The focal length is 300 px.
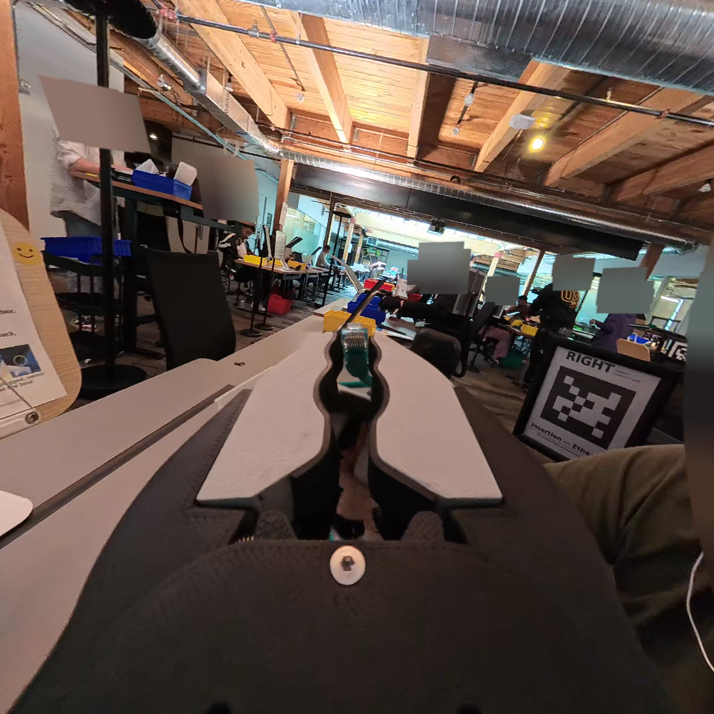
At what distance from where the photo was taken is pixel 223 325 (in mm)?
1280

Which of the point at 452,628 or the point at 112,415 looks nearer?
the point at 452,628

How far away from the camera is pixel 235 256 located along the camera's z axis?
4487mm

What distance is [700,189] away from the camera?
440.1 centimetres

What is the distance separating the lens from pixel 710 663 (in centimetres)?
24.8

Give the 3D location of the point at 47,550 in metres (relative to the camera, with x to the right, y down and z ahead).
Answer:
(-0.336, 0.210, 0.325)

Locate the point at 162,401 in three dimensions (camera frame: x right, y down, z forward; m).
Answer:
(-0.417, 0.095, 0.642)

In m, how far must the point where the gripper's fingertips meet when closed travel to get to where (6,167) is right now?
3.185

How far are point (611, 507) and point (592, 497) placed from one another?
0.019 meters

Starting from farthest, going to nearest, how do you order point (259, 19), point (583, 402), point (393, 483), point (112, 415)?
point (259, 19), point (583, 402), point (112, 415), point (393, 483)

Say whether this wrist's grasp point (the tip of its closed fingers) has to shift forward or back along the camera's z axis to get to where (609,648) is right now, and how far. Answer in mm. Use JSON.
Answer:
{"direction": "back", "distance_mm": 100}

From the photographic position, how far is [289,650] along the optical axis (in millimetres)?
41

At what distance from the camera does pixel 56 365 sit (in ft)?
1.154

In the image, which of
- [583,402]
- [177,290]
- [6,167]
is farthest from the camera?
[6,167]

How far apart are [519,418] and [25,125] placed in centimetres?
575.4

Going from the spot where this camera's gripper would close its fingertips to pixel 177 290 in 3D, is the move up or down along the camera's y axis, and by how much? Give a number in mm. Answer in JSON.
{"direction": "up", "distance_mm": 212}

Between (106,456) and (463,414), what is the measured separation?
23.00 inches

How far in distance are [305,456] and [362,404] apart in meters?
0.135

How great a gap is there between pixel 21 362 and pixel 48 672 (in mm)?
420

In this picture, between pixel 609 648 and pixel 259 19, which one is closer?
pixel 609 648

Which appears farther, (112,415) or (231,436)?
(112,415)

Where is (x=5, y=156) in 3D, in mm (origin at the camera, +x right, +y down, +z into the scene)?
(-2288, -1302, 1947)

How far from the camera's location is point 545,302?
377.8 centimetres

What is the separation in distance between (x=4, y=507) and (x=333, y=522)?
417 millimetres

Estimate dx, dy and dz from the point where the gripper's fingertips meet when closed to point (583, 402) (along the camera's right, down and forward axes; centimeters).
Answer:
(54.8, 11.9, 58.0)

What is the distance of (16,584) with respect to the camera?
0.954 ft

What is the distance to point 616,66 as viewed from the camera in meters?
1.891
